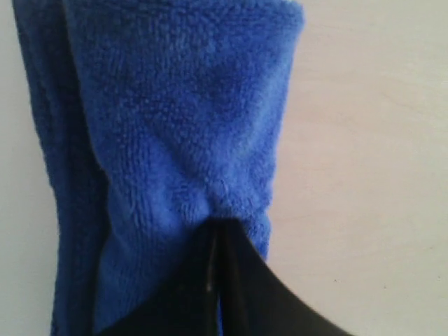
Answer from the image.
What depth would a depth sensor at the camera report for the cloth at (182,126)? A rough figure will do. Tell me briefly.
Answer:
101 millimetres, roughly.
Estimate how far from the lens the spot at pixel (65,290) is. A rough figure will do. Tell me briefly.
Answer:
125 millimetres from the camera.
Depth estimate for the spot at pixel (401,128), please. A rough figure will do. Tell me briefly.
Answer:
Close to 151 millimetres.
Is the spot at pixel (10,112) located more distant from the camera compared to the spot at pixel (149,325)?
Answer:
yes
